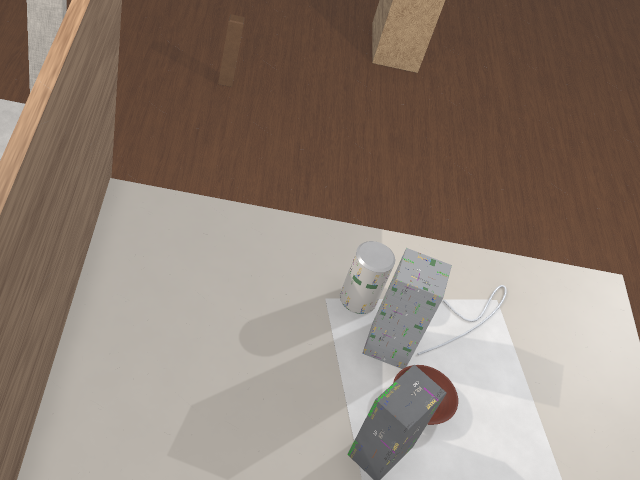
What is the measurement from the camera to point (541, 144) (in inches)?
125.87

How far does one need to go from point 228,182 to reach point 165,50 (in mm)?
678

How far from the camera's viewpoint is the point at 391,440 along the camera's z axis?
46.28 inches

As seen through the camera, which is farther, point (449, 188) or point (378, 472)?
point (449, 188)

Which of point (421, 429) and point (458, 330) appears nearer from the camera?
point (421, 429)

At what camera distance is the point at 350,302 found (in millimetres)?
1436

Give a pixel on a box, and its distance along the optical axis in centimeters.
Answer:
[407,308], 129.4 centimeters

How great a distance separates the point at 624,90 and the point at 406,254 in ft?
8.632

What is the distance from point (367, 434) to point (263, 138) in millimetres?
1794

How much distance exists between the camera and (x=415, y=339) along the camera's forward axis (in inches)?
52.65

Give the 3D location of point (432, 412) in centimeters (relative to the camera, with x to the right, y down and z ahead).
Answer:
(16.0, 24.5, 121.0)

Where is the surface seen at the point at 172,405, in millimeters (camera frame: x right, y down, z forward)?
(-218, 245, 1263)

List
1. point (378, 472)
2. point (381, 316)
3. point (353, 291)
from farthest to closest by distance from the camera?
point (353, 291) → point (381, 316) → point (378, 472)

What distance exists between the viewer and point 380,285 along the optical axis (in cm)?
140.0

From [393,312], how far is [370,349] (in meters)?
0.107

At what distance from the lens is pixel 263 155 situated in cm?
281.8

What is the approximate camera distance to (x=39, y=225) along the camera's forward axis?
0.971 metres

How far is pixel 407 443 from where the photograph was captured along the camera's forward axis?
4.007 feet
